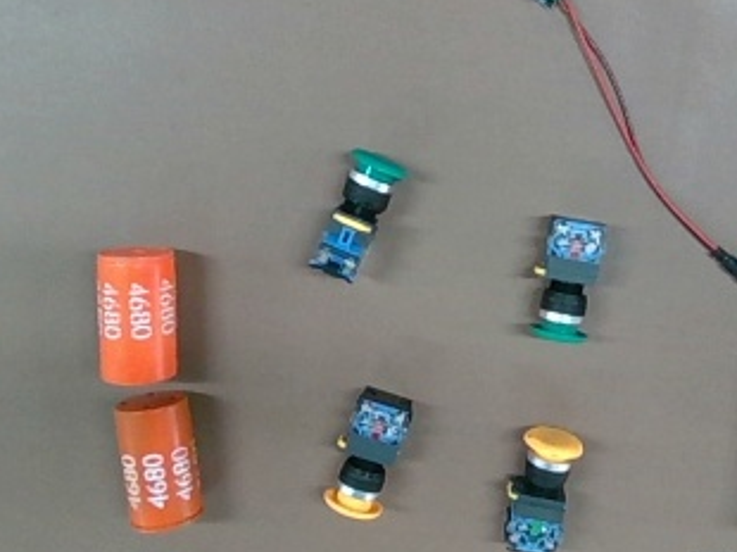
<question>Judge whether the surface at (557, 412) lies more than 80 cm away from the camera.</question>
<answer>No.</answer>
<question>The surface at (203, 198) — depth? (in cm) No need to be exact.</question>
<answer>Around 61 cm.</answer>
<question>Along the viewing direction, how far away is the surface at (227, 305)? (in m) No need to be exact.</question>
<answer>Around 0.62 m.</answer>
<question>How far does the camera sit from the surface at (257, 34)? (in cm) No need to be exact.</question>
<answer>Around 59 cm.</answer>
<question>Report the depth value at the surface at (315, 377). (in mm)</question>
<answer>Around 625 mm.</answer>
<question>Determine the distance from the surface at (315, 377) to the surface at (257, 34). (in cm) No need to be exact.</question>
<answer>Around 23 cm.</answer>
